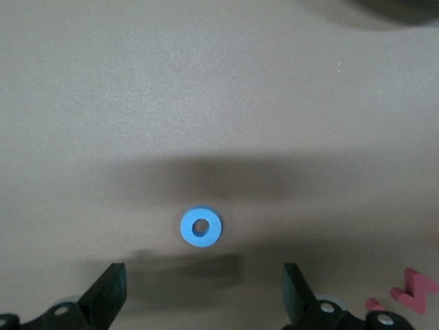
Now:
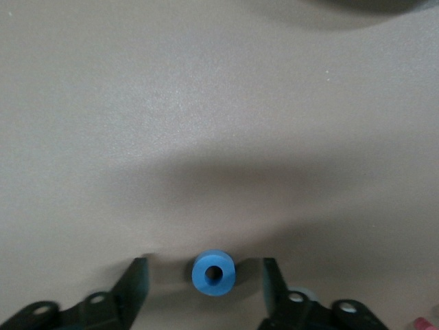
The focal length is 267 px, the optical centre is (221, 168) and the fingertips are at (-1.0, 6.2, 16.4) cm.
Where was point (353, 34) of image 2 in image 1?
[369, 35]
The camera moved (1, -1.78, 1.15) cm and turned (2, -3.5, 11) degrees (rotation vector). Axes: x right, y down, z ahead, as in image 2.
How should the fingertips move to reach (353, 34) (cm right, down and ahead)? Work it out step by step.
Same point in image 1: (369, 35)
Lens distortion: small
With the camera's turn undone = (369, 35) rotated by (-2, 3.5, -11) degrees = (360, 15)
Parallax in y = 15 - 34 = -19 px
Pixels from centre = 15 - 168 = -153 px
Depth = (focal length * move down - pixels from centre * move ahead) / parallax = (267 * (-1.78) - (-153) * 1.15) / (-19) = (-475.26 - (-175.95)) / (-19) = -299.31 / (-19) = 15.8 cm
Right of the camera ≈ 8.0 cm
Down from the camera ≈ -8.1 cm
From the fingertips = (right, down, depth) - fingertips = (8.0, -8.1, 15.8) - (-1.0, 6.2, 16.4) = (9.0, -14.3, -0.6) cm
Between the fingers? no
